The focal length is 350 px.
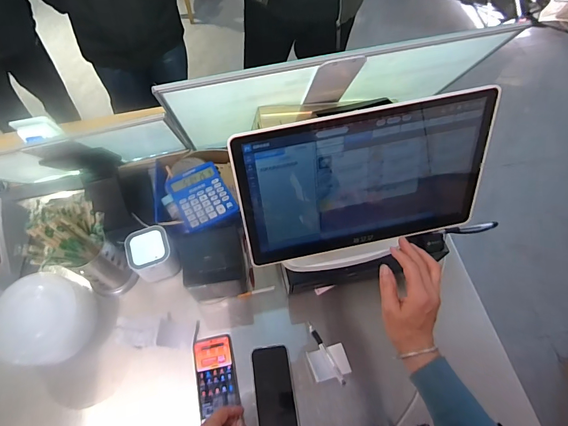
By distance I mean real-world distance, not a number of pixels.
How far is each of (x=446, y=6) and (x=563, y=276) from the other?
1.855m

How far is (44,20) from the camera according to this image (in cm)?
211.4

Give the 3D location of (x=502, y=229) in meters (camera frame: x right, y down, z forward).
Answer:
(0.958, 0.069, 1.632)

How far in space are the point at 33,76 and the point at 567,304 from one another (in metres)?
2.315

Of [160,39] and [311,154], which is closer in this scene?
[311,154]

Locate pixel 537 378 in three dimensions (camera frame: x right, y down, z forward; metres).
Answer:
(0.914, 0.599, 1.368)

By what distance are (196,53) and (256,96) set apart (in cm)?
207.4

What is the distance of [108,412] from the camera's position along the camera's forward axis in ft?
2.207

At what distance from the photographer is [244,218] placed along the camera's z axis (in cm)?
53.1

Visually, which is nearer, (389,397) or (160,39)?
(389,397)

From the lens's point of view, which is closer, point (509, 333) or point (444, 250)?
point (444, 250)

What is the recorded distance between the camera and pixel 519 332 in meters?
1.434

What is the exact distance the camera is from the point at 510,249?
1.605 m

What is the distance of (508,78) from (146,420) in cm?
238.4

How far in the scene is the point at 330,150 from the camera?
1.627ft

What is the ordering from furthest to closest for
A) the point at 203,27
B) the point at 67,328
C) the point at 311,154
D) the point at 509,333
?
1. the point at 203,27
2. the point at 509,333
3. the point at 67,328
4. the point at 311,154

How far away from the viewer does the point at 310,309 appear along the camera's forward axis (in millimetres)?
980

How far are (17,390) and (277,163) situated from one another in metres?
0.711

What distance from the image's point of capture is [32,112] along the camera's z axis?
4.625ft

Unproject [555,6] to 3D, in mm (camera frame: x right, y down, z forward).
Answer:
(1506, -1157, 2045)

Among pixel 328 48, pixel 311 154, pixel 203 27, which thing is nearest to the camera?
pixel 311 154

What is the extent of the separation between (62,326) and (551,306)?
1.676 m

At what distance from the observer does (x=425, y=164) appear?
534mm
